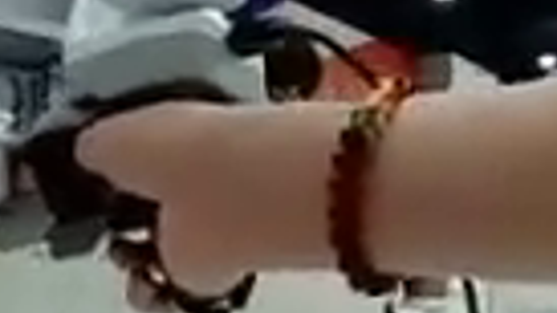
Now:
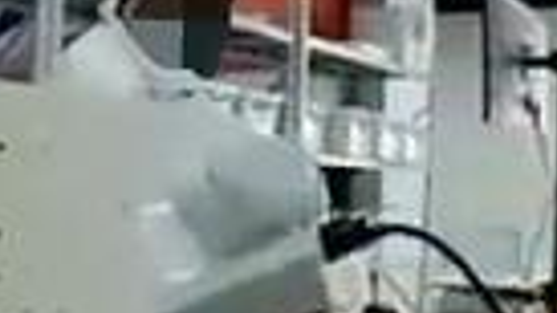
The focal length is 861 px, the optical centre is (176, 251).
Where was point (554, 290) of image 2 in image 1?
out of view
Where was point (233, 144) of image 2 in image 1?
moved
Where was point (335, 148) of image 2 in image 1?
hidden
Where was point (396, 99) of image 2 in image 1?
hidden
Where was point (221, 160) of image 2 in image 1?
moved
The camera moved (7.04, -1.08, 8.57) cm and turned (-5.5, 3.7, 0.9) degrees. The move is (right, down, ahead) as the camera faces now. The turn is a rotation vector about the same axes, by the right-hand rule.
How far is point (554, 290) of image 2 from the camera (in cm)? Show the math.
Same point in image 1: out of view, so can't triangulate
Depth ≈ 210.4 cm
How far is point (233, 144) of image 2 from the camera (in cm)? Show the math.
Same point in image 1: it moved, so can't triangulate
Depth ≈ 31.2 cm
